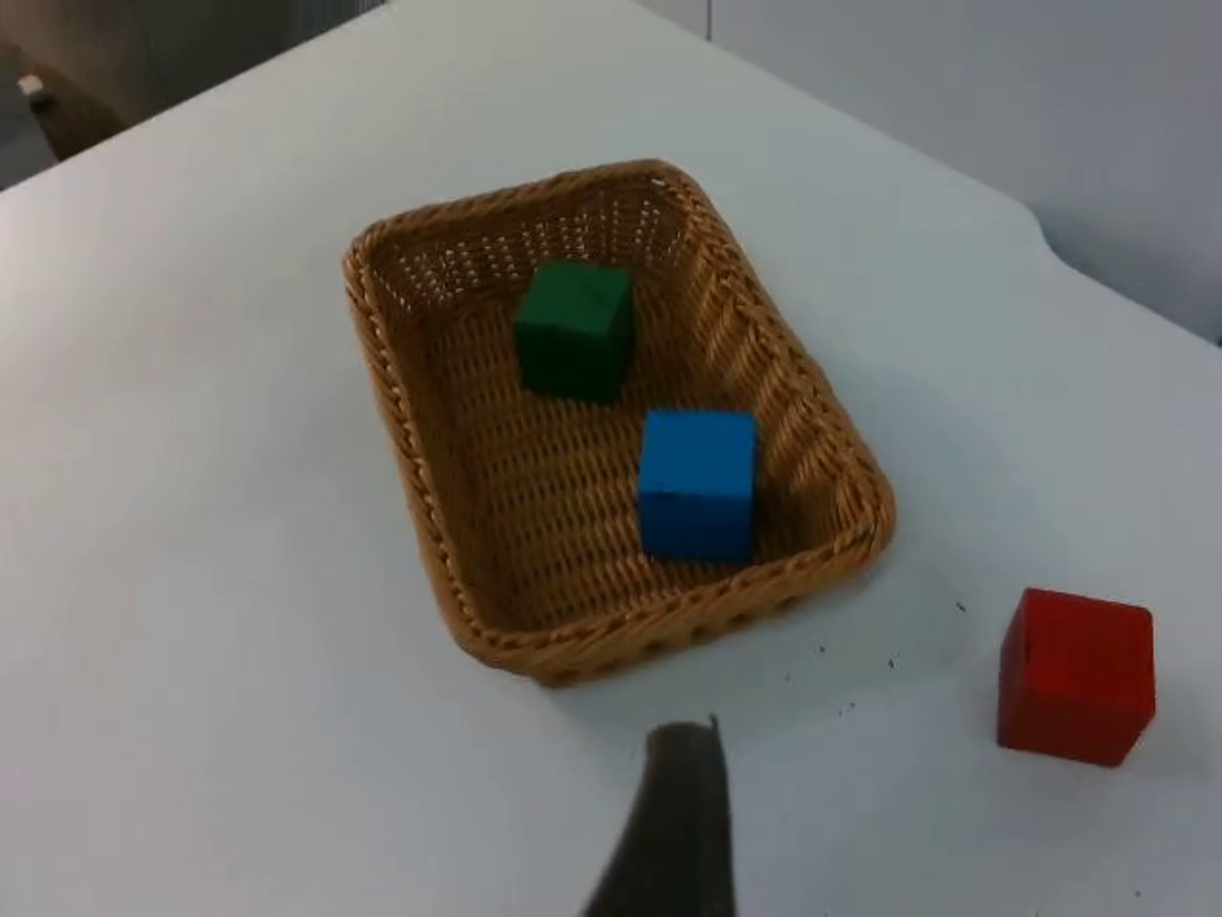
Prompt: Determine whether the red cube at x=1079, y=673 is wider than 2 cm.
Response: Yes.

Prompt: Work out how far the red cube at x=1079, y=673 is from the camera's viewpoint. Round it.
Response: About 0.45 m.

